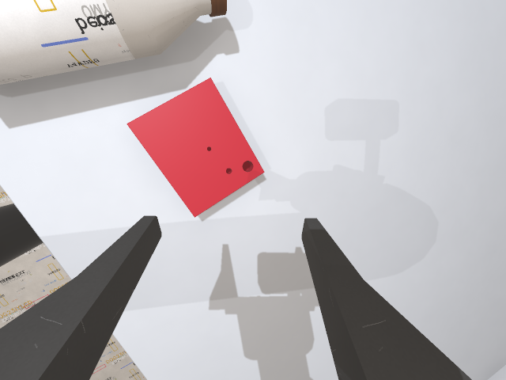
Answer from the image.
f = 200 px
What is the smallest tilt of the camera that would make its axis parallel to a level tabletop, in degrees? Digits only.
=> 73
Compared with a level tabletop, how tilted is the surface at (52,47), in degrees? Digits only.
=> 59
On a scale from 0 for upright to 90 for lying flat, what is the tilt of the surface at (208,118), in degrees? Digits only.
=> 90
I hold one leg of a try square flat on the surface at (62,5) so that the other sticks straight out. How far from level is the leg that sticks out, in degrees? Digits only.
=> 65
